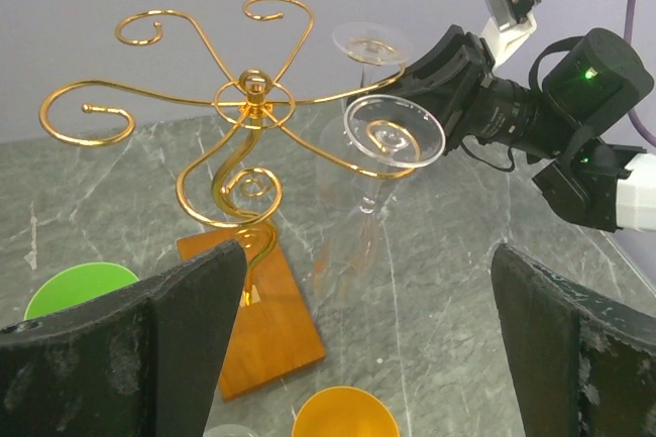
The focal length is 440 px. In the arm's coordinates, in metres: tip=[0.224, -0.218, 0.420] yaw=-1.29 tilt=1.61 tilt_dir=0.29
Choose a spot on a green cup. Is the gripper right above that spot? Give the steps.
Green cup: pixel (80, 286)
Where the gripper would land: below the image
Offset right in the image: about -0.195 m
Offset up in the image: about 0.099 m
Image right, in the arm's axes = (cos(yaw), sin(yaw)) = (cos(-1.29), sin(-1.29)) = (0.277, -0.961)
Image up, in the arm's axes = (-sin(yaw), cos(yaw)) = (0.961, 0.277)
Move = offset right * image right + offset up * image up = -0.195 * (0.277, -0.961) + 0.099 * (0.961, 0.277) = (0.041, 0.215) m
New position = tip + move = (0.224, -0.218) + (0.041, 0.215) = (0.265, -0.003) m
Length of the move = sqrt(0.041^2 + 0.215^2) = 0.219 m
Lined up (within 0.02 m)? 0.219 >= 0.02, so no
